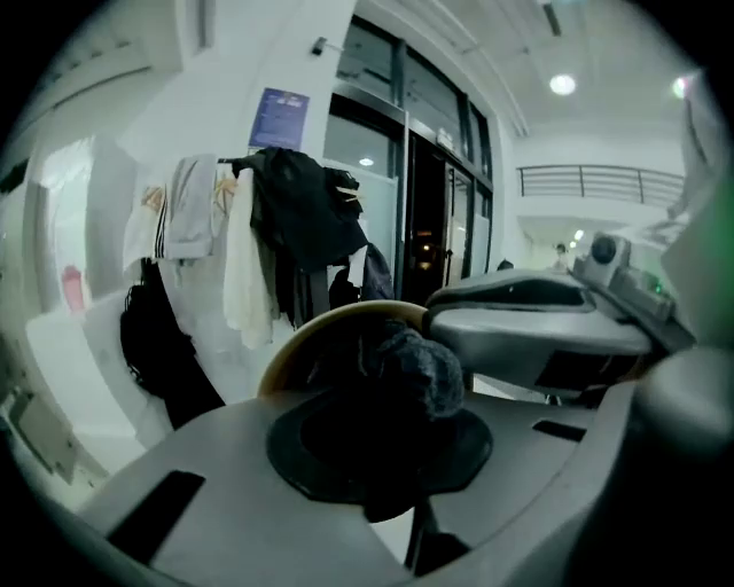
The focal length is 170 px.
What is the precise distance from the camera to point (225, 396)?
843mm

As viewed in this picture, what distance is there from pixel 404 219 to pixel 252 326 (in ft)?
5.251

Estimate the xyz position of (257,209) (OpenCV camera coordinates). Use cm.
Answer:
(-41.1, -29.6, 52.9)

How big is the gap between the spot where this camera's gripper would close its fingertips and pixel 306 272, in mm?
544

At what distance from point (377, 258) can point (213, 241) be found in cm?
75.8

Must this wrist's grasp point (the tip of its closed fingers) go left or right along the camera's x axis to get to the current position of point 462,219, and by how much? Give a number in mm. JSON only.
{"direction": "right", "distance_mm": 1453}

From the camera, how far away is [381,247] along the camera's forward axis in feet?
5.632

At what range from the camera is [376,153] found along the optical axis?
5.067ft

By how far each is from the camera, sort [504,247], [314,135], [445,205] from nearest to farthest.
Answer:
[314,135] < [445,205] < [504,247]

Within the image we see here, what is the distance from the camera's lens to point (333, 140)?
126.6 cm

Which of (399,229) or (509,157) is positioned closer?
(399,229)

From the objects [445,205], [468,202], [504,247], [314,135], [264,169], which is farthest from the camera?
[504,247]

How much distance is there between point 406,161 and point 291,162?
4.807 ft

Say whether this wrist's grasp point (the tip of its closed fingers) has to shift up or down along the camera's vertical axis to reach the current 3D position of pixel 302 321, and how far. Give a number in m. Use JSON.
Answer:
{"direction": "down", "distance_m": 0.081}

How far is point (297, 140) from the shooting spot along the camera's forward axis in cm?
77.8

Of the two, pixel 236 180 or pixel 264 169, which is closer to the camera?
pixel 236 180

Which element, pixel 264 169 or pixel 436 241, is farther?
pixel 436 241

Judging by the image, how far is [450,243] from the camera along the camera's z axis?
2.266 m

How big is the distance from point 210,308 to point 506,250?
4.425 meters

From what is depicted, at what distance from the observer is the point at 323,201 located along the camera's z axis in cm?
61.8

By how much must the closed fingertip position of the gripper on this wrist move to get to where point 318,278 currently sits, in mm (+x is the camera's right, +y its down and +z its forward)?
(-231, -107, 606)

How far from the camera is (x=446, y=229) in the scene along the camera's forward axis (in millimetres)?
2164

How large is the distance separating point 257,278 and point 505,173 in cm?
452.6

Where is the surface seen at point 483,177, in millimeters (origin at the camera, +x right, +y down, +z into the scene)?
(2134, -2158, 2592)

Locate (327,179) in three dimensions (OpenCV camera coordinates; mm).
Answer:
(-194, -499, 685)

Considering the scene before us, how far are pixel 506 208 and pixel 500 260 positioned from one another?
43.53 inches

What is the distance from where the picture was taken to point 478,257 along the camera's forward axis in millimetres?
3012
